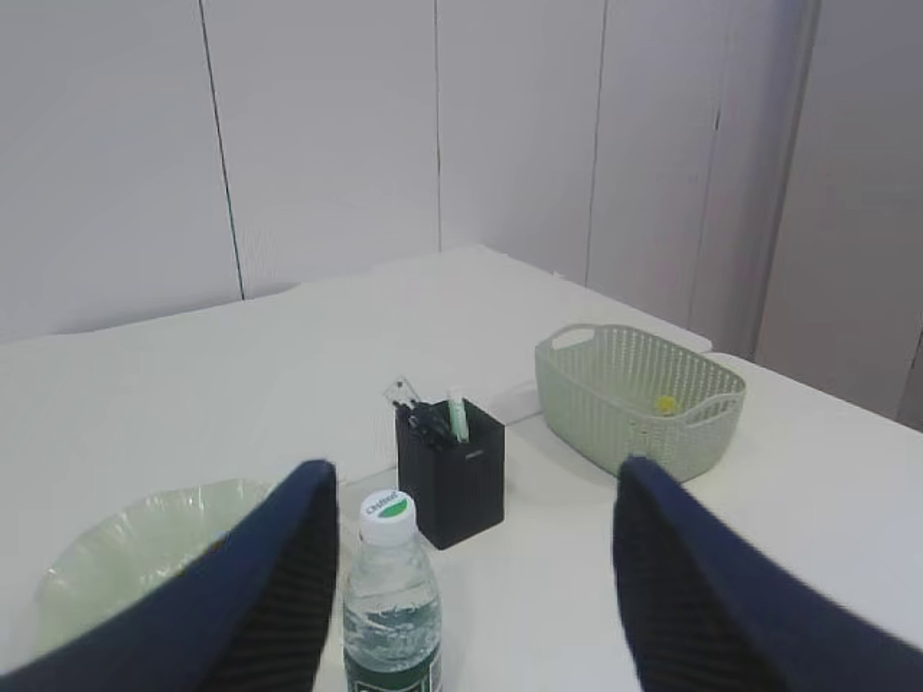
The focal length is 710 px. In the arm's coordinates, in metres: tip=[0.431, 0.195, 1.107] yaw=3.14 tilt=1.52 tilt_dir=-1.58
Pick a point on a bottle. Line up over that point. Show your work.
Bottle: pixel (390, 604)
Spot straight below the gripper: below the image
Error right in the image ≈ -0.035 m
Error up in the image ≈ 0.212 m
Image right, in the arm's axes = (cos(yaw), sin(yaw)) = (cos(3.14), sin(3.14)) = (-1.000, 0.002)
Image up, in the arm's axes = (-sin(yaw), cos(yaw)) = (-0.002, -1.000)
Move = error right · image right + error up · image up = -0.035 · (-1.000, 0.002) + 0.212 · (-0.002, -1.000) = (0.035, -0.212) m
Goal = tip + move = (0.431, 0.195) + (0.035, -0.212) = (0.466, -0.017) m
Length of the move = √(0.035² + (-0.212)²) = 0.215 m
Lined up to begin with (within 0.02 m)? 0.215 ≥ 0.02, so no
